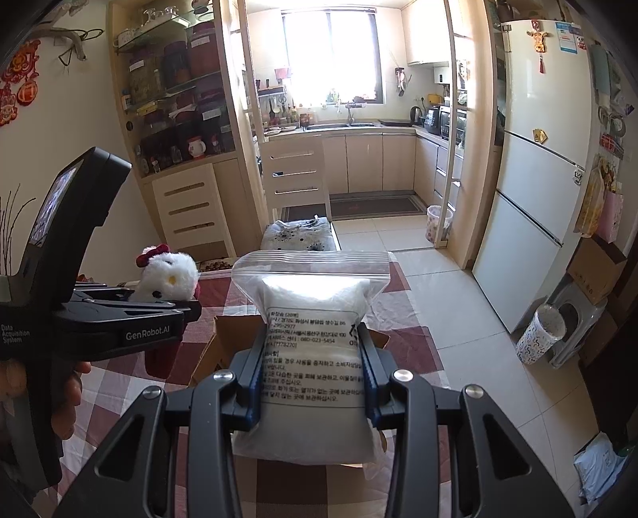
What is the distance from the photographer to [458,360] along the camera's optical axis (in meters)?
1.049

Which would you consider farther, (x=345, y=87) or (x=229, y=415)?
(x=345, y=87)

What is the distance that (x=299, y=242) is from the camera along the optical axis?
4.053 feet

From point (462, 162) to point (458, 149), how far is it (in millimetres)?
130

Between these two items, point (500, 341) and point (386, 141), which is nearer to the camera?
point (500, 341)

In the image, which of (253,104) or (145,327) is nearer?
(145,327)

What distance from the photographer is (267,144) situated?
120.8 cm

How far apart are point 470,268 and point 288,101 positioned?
245.5 cm

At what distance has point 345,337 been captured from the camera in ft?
0.331

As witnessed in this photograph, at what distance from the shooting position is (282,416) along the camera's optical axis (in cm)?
7.8

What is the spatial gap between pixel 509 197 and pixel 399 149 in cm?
149.4

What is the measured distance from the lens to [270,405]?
8.1 centimetres

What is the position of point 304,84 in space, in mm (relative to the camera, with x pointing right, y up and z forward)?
(-98, 2076, 2243)

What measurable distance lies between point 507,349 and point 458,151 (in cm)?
131.8

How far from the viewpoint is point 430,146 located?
73.16 inches

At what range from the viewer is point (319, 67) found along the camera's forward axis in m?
2.125

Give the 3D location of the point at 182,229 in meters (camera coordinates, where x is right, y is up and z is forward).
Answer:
(-0.675, 0.189, 1.138)
